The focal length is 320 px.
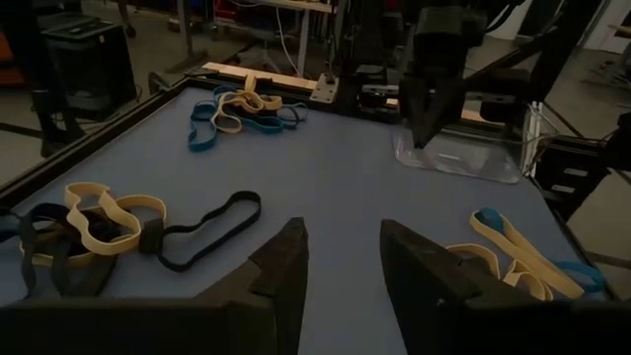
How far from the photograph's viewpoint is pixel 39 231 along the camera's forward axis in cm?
32.7

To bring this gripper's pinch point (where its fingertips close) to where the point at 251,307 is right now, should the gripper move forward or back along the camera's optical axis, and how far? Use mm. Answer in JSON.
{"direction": "back", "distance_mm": 64}

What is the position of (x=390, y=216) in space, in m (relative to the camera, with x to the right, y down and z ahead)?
(0.104, 0.051, 0.454)

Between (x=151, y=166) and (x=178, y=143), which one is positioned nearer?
(x=151, y=166)

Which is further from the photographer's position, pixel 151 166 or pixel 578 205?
pixel 578 205

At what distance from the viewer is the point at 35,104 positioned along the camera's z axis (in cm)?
165.6

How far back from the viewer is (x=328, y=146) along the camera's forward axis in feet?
1.937

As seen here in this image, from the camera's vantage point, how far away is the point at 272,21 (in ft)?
9.824

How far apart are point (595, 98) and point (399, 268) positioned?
16.385ft

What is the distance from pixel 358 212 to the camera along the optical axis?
45.3 centimetres

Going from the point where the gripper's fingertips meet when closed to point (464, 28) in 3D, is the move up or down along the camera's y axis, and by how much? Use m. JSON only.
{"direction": "up", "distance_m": 0.177}

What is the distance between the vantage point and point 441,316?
0.066 metres

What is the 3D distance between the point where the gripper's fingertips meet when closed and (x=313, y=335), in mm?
229

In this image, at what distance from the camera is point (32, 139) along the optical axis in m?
1.850

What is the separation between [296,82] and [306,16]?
7.020 feet

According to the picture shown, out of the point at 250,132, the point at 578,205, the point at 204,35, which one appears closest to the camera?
the point at 250,132

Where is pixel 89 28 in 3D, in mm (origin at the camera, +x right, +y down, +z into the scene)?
(-1434, -956, 1981)

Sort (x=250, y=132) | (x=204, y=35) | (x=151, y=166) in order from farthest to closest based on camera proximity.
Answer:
(x=204, y=35) > (x=250, y=132) > (x=151, y=166)

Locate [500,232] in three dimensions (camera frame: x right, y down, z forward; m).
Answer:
(0.256, 0.072, 0.444)

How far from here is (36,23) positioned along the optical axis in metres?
1.478

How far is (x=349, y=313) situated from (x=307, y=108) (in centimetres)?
48.3

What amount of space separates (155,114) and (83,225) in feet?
1.101

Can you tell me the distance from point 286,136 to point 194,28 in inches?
152.43

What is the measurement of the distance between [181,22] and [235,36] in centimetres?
86.6

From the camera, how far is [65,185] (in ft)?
1.376

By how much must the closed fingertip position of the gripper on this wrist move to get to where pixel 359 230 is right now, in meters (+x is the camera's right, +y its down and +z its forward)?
(0.045, 0.047, 0.313)
